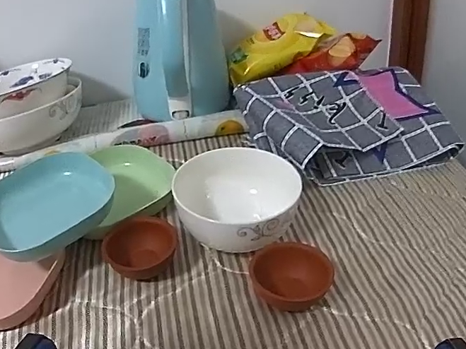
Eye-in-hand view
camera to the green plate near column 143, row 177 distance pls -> 51.2 cm
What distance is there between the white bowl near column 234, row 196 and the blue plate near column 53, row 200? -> 19.4 cm
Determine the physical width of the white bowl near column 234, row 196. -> 11.7 cm
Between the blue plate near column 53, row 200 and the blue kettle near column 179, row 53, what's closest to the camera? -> the blue plate
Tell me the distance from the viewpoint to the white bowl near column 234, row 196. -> 45.4 cm
